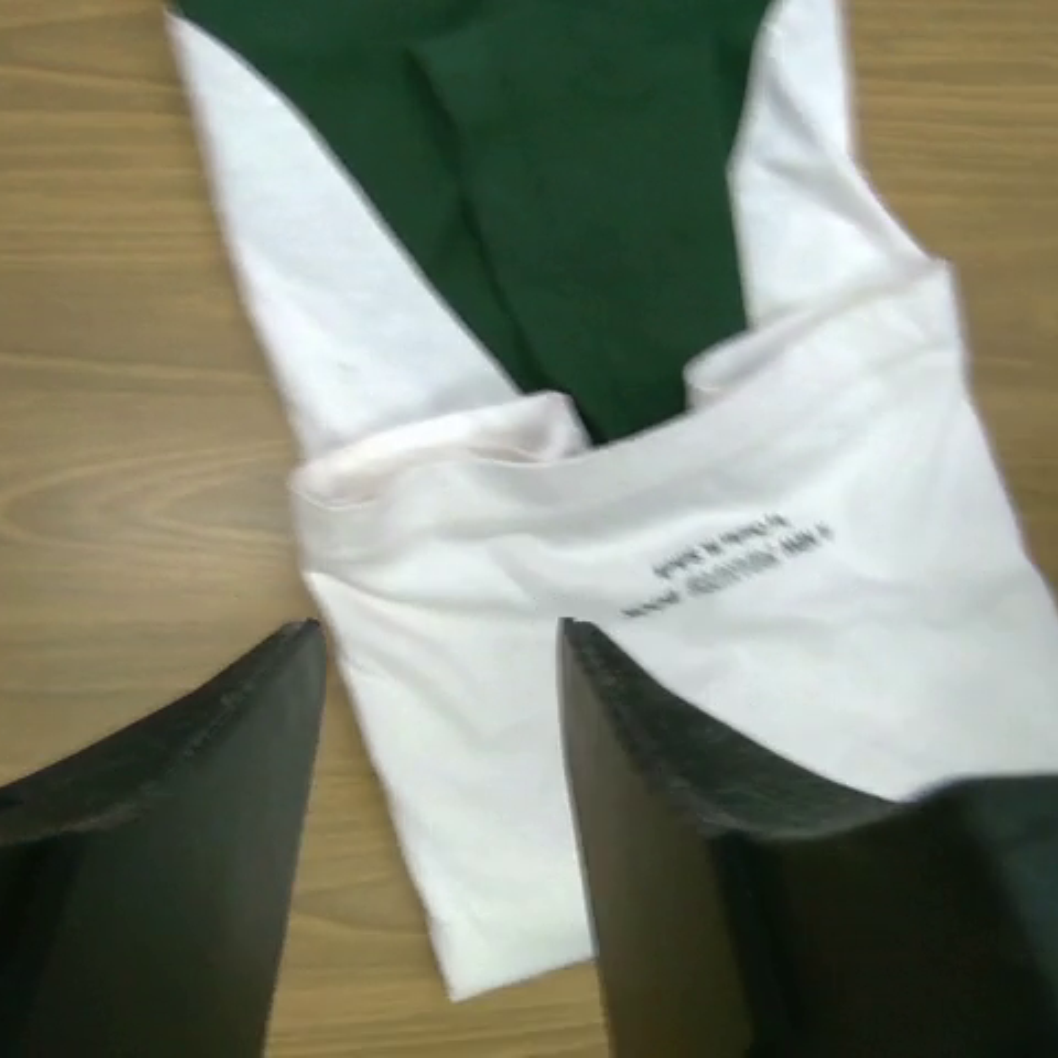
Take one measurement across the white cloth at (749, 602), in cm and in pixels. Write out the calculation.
Real size ≈ 25.0 cm
Endpoints: (366, 736), (1009, 513)
Size in pixels = √((1009 − 366)² + (736 − 513)²) = 681 px
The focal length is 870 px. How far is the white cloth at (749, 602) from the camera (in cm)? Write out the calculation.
Distance = focal length × real size ÷ size in pixels = 870 × 25.0 ÷ 681 = 31.9 cm
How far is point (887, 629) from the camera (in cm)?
31.3
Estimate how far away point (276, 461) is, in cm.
31.0
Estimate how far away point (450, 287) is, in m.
0.30
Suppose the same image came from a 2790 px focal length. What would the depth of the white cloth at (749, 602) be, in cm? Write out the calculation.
Distance = focal length × real size ÷ size in pixels = 2790 × 25.0 ÷ 681 = 102.4 cm
